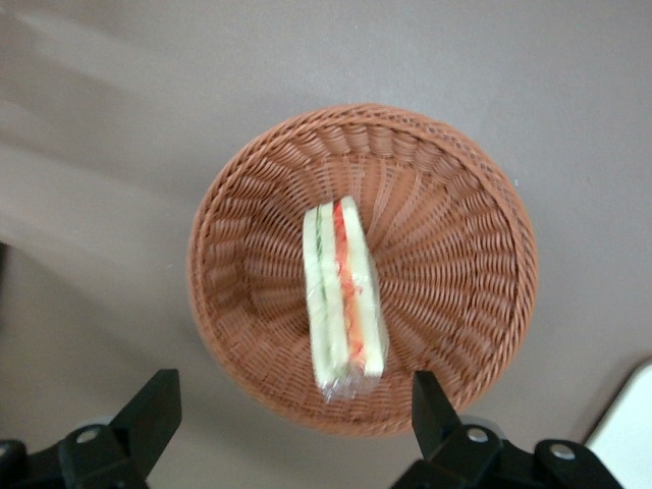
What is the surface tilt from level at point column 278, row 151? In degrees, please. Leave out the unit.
62
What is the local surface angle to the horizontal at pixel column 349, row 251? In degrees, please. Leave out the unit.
42
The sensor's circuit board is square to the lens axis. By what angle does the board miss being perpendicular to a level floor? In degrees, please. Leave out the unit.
76
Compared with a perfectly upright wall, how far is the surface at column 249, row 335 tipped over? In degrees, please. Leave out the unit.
34
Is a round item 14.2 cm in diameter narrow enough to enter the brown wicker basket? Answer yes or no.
Yes
